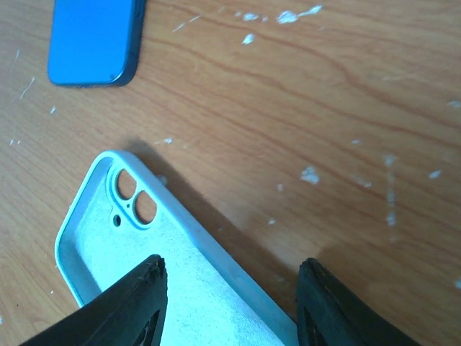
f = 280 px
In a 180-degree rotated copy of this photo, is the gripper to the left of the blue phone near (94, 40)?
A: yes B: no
A
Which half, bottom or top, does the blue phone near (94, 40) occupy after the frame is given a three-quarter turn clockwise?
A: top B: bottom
B
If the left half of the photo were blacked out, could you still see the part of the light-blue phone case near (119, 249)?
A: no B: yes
A
